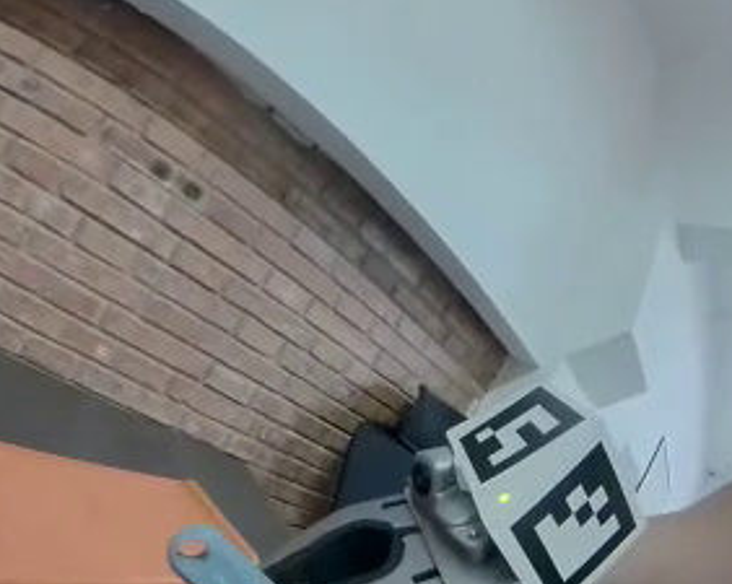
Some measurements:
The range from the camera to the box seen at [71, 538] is 6.6 inches.
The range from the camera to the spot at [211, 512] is 12.5 inches.
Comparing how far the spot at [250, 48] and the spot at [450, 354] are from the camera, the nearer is the spot at [250, 48].
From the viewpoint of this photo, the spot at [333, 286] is 36.2 inches away.
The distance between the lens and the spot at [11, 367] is 18.8 inches.
